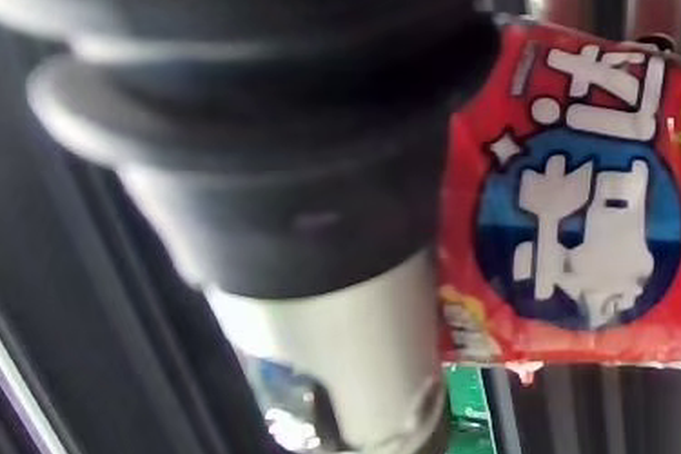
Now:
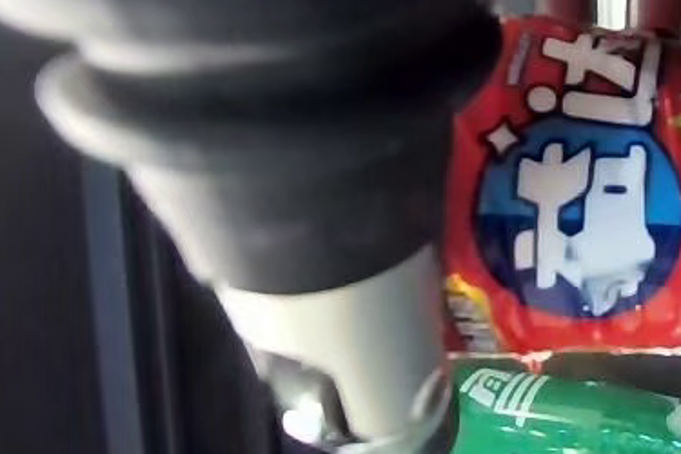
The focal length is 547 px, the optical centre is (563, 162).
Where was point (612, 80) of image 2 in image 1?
moved
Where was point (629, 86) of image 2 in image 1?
moved
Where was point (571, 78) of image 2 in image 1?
moved
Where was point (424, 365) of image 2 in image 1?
on the gripper
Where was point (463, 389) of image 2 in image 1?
hidden
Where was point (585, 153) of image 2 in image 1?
moved
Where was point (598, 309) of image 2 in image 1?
moved
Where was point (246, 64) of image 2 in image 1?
on the gripper
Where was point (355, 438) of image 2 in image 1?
on the gripper
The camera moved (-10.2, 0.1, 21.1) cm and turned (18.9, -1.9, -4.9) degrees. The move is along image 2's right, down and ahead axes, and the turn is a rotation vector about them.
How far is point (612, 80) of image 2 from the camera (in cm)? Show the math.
Match in image 1: it moved, so can't triangulate
Estimated depth ≈ 9.0 cm
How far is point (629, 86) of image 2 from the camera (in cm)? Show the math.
Match in image 1: it moved, so can't triangulate
Estimated depth ≈ 8.9 cm
